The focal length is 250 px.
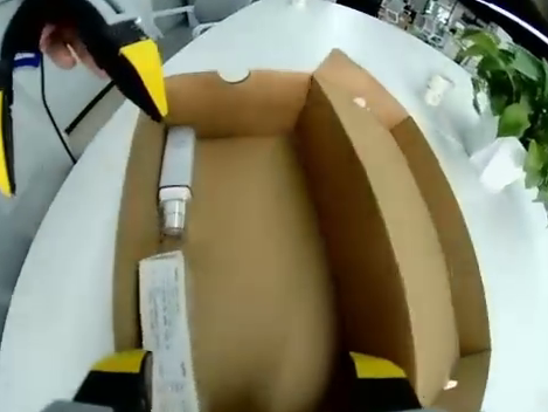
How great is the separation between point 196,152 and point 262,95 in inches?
3.64

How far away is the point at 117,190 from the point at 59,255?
9.3 centimetres

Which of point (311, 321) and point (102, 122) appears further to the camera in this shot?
point (102, 122)

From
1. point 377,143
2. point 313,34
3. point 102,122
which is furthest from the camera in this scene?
point 102,122

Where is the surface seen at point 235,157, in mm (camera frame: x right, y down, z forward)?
(-40, -52, 258)

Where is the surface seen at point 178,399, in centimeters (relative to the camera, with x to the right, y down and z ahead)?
(-4.8, 10.1, 9.2)

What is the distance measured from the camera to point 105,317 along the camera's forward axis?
155 millimetres

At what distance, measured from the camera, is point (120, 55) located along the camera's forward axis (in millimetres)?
95

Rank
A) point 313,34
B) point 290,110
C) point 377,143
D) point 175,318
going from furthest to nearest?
point 313,34
point 290,110
point 377,143
point 175,318

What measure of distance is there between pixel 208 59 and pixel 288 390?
0.48 m

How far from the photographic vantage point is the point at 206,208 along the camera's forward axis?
220mm

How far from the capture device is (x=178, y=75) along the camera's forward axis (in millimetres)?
191

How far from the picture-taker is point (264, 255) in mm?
207

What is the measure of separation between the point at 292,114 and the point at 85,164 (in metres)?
0.25

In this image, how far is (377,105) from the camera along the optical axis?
0.873 feet

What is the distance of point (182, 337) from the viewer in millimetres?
112

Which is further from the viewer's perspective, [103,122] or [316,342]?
[103,122]

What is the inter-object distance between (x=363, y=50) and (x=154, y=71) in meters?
0.64

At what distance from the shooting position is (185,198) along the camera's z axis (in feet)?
0.65

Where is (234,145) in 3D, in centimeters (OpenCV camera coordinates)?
(-4.3, -6.8, 26.6)

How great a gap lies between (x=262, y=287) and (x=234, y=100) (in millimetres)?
178

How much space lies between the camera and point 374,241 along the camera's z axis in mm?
150

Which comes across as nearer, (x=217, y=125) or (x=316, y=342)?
(x=316, y=342)
